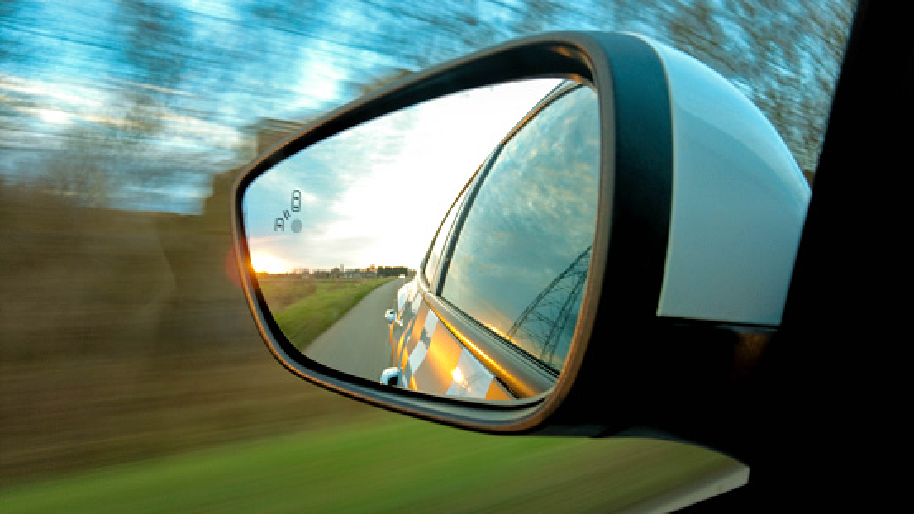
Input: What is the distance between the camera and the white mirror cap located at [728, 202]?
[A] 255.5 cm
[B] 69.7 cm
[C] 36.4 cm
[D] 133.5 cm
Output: C
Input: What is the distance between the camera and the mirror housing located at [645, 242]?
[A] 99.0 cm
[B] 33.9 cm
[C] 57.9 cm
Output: B
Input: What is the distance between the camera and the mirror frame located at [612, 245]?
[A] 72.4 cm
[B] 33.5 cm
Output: B
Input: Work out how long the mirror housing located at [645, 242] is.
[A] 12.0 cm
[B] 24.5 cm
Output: B
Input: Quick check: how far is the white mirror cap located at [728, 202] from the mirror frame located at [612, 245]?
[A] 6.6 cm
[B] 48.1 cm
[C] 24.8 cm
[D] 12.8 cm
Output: A
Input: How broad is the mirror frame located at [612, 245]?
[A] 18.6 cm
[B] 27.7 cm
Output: A
